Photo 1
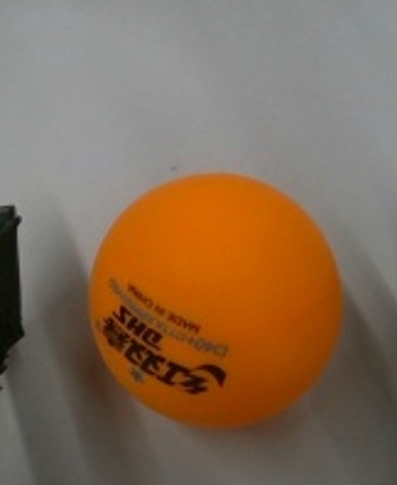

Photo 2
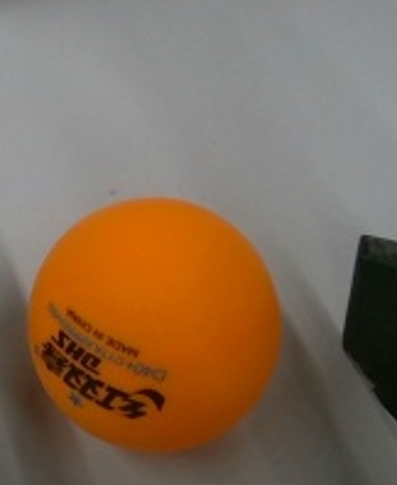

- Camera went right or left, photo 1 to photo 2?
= right
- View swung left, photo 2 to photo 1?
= yes
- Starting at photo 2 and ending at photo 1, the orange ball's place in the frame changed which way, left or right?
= right
